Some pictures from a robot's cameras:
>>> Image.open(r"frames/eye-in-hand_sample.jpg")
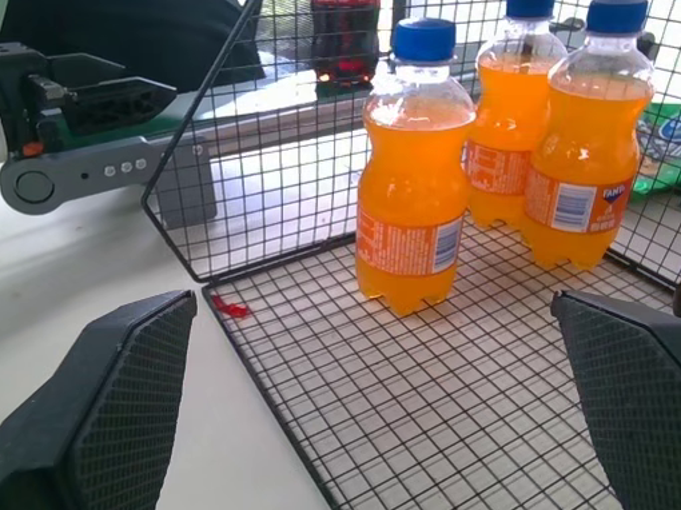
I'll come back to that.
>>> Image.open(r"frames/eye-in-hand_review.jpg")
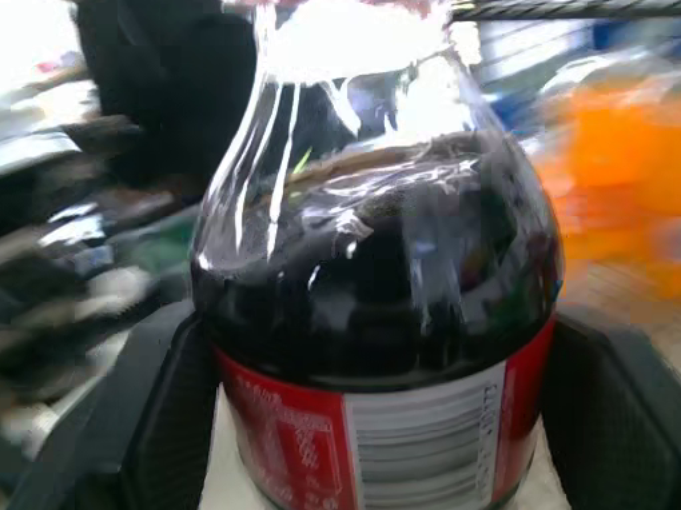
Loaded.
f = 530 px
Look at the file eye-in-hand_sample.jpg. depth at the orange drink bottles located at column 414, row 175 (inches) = 10.9
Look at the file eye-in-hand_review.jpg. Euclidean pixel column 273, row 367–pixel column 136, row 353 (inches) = 0.8
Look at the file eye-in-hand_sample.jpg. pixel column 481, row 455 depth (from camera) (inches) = 9.5
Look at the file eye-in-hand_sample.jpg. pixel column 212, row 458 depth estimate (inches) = 9.4
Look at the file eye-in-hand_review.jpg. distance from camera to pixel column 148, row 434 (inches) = 2.3
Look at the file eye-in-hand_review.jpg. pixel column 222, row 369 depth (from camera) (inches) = 3.0
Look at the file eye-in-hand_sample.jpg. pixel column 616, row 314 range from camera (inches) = 3.3
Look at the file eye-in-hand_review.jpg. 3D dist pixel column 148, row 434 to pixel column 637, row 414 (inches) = 2.3
